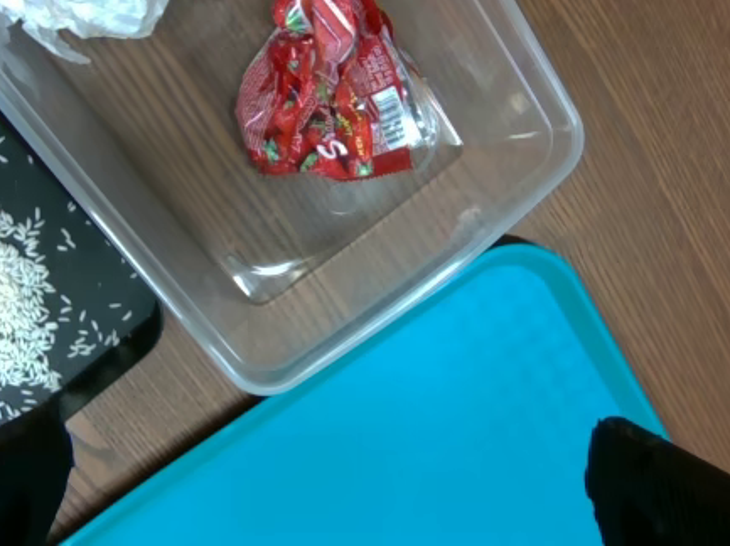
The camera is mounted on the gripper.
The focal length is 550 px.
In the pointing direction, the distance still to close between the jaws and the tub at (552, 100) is 16.5 cm.
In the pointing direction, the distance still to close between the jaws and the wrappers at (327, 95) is 22.0 cm.
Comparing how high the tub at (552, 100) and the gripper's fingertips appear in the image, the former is higher.
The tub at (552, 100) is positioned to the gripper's right.
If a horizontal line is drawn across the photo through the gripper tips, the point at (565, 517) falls below it.
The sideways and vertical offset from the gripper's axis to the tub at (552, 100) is 9.4 cm right and 2.5 cm up.
